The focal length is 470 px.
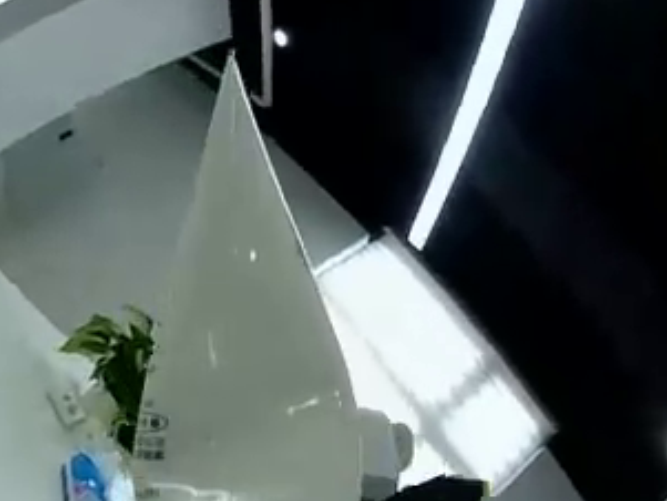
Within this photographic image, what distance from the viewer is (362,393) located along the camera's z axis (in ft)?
8.323

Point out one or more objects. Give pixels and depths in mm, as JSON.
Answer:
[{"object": "green plant", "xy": [118, 355], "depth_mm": 967}, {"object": "white squeeze tube", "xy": [247, 384], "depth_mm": 79}, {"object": "small blue box", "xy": [94, 491], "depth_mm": 613}]

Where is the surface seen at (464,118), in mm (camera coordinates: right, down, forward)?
(571, -583, 1926)

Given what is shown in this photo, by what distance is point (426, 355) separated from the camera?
2729mm

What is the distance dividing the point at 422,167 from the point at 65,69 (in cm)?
217.4

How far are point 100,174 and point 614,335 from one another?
341.9 centimetres

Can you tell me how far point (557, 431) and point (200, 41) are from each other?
135.45 inches

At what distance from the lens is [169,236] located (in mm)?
2842

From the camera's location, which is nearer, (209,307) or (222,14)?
(209,307)

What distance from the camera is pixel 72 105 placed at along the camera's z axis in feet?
8.095

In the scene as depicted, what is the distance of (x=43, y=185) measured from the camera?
113.74 inches

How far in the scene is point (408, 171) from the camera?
9.478 feet

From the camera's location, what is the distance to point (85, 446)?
85.6 centimetres

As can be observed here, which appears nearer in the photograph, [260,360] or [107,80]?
[260,360]

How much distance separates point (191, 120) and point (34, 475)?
10.662ft

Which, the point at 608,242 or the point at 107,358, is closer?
the point at 107,358

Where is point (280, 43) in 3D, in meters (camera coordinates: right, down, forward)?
(-0.286, -1.354, 2.815)

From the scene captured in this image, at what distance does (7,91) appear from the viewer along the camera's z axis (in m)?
2.072
